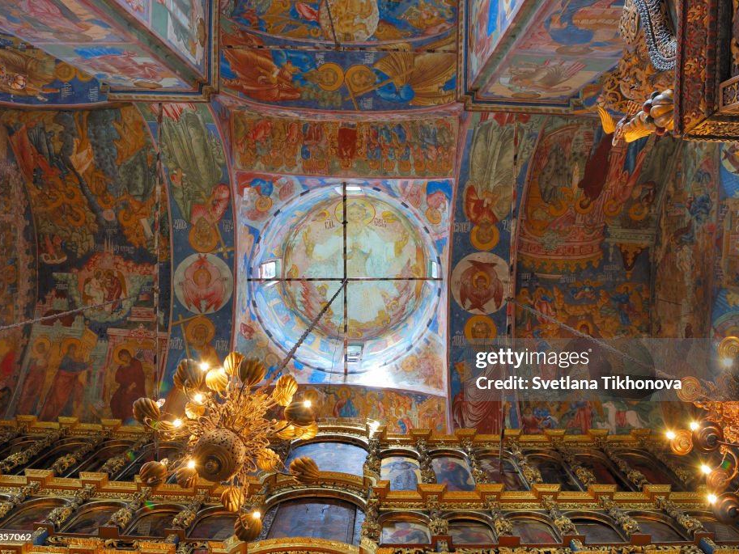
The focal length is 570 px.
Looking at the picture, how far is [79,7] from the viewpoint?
6077 mm

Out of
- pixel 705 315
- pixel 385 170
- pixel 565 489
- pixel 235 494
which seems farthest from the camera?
pixel 385 170

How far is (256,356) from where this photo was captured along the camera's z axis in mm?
13025

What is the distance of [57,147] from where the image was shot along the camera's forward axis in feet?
36.9

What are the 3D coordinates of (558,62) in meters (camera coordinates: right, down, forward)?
(2.56, -2.91, 7.69)

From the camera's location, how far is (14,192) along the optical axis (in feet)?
37.9

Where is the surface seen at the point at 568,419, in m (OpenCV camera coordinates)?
(4.11, 2.94, 11.70)

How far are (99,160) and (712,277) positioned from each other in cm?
1174

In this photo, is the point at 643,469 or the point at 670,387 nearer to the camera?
the point at 643,469

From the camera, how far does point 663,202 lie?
11.3 meters

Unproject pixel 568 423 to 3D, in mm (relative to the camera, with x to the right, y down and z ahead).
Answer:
(4111, 3023, 11687)

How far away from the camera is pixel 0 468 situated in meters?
8.23

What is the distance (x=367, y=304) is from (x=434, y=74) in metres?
6.35

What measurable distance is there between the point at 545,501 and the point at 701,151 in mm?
6688

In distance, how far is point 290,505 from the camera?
305 inches

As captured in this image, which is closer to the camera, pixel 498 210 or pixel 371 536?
pixel 371 536

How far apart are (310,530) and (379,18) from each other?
27.3ft

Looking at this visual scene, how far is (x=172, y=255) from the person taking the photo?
39.9 feet

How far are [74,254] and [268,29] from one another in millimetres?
6383

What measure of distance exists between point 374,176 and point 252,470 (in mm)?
7969

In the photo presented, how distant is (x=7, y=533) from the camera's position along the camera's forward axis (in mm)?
6750

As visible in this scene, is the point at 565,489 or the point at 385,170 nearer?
the point at 565,489

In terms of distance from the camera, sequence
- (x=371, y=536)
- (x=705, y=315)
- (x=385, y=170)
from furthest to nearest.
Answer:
(x=385, y=170) > (x=705, y=315) > (x=371, y=536)
